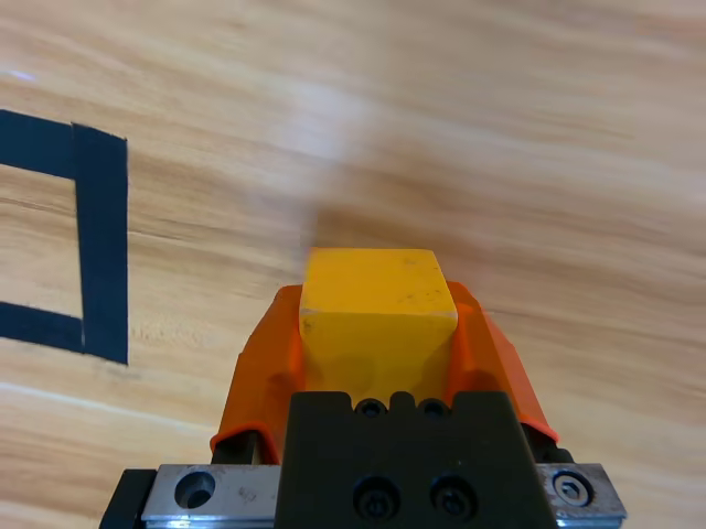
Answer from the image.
The spot at pixel <242, 295> appears at a camera distance of 176 millimeters.
The distance between the lens and the yellow cube at <377, 303> is 116 millimeters.
The range from the camera to the spot at pixel <41, 206> is 164 millimeters.
